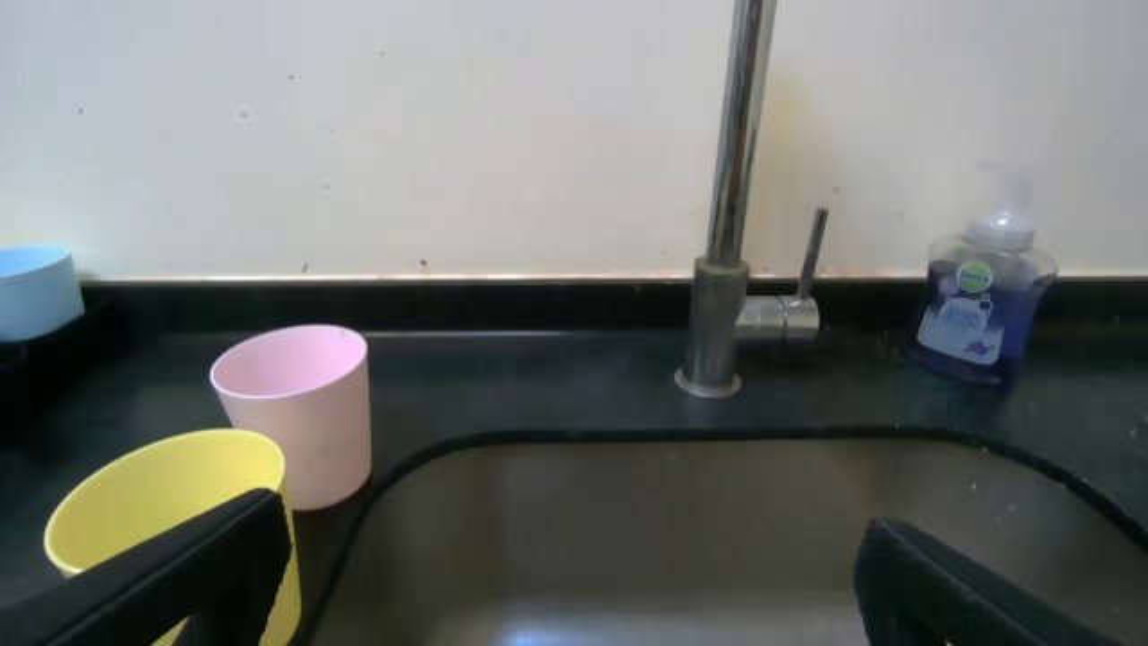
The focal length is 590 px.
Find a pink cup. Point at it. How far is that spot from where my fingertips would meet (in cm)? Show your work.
Where the fingertips would meet: pixel (574, 537), depth ≈ 9.7 cm
Pink cup: pixel (289, 377), depth ≈ 32.8 cm
Ahead = object depth − fingertip depth = 32.8 − 9.7 = 23.1 cm
Right of the fingertips ≈ -15.8 cm
Down from the fingertips ≈ -0.7 cm
Distance = √(ahead² + right² + down²) = √(23.1² + (-15.8)² + (-0.7)²) = 28.0 cm
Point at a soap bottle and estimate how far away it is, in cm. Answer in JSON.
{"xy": [991, 271], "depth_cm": 41.9}
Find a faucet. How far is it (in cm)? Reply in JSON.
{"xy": [730, 316], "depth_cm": 40.2}
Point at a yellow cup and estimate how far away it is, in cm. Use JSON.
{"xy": [189, 472], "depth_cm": 25.0}
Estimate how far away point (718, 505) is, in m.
0.410
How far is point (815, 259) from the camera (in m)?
0.417
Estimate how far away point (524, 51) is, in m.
0.428
